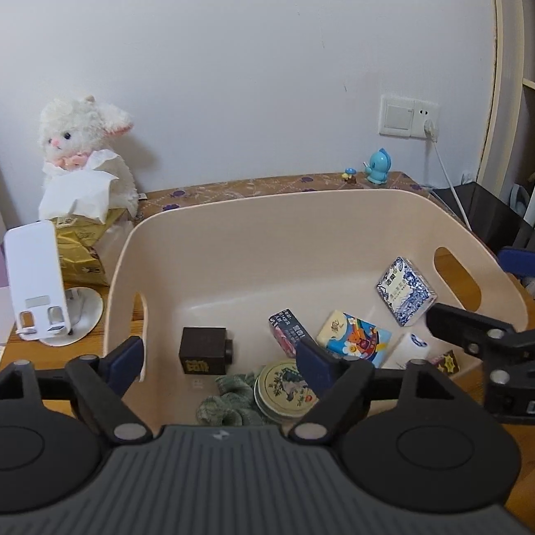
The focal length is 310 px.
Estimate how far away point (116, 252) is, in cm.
38.1
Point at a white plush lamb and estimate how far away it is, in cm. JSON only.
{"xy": [85, 144], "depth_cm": 39.5}
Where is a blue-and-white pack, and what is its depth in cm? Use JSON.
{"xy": [406, 290], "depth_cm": 27.9}
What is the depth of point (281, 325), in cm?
27.7
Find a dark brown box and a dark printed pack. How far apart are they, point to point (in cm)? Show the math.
Dark brown box: at (204, 350), depth ≈ 25.4 cm
Dark printed pack: at (287, 331), depth ≈ 27.1 cm
Offset across the image ≈ 7.4 cm
Depth offset = 27.1 - 25.4 = 1.7 cm
Total distance = √(offset across the image² + depth offset²) = √(7.4² + 1.7²) = 7.6 cm
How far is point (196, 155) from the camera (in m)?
0.540
